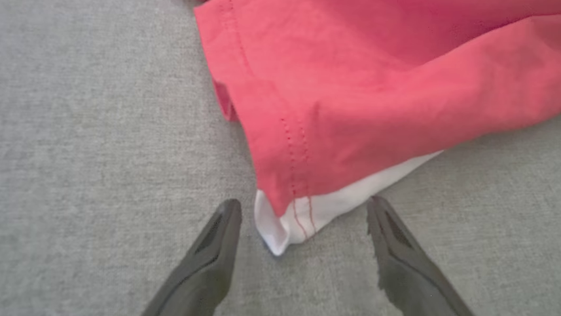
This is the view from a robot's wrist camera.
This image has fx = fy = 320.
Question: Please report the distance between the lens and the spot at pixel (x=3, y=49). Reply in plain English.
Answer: Its depth is about 14.6 cm.

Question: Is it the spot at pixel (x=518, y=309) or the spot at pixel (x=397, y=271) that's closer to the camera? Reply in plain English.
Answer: I'd say the spot at pixel (x=397, y=271).

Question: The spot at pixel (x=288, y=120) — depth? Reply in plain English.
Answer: Estimated at 10.0 cm.

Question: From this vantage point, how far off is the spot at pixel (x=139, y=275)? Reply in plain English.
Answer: Its depth is about 9.9 cm.

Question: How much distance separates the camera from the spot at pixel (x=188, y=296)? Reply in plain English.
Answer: 7.0 cm.

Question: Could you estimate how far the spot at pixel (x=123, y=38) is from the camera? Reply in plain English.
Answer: The spot at pixel (x=123, y=38) sits about 16.0 cm away.

